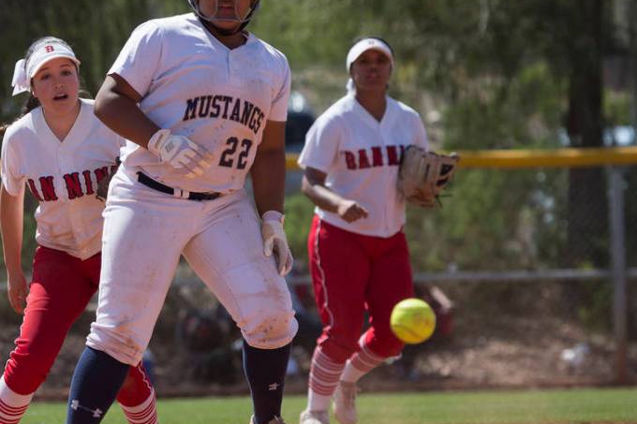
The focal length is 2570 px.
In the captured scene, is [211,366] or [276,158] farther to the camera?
[211,366]

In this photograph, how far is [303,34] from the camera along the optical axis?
34261 mm

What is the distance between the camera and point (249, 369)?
33.5 feet

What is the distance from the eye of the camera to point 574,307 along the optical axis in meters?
25.6

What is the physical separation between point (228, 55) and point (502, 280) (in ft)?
44.0

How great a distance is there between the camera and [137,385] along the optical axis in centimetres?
1120

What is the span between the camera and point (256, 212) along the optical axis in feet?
34.5

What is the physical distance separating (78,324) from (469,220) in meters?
4.29

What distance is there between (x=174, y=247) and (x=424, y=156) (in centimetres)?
537

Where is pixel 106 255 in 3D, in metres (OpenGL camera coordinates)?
(-0.80, -0.16, -9.73)

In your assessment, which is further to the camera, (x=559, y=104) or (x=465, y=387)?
(x=559, y=104)

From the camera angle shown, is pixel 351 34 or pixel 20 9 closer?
pixel 20 9

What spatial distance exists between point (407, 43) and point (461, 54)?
0.92 metres

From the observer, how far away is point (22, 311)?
441 inches

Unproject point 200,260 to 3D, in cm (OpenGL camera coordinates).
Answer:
(-45, -19, -993)

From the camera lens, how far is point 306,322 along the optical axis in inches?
892

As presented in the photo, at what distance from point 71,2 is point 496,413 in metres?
8.52

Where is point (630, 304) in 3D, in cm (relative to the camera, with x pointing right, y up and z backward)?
(309, -92, -2546)

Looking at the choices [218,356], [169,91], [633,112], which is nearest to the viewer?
[169,91]

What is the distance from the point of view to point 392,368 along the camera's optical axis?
24.1 metres

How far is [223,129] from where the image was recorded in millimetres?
9733

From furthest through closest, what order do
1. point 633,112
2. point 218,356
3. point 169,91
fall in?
point 633,112, point 218,356, point 169,91

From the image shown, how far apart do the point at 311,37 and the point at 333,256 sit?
1934 centimetres
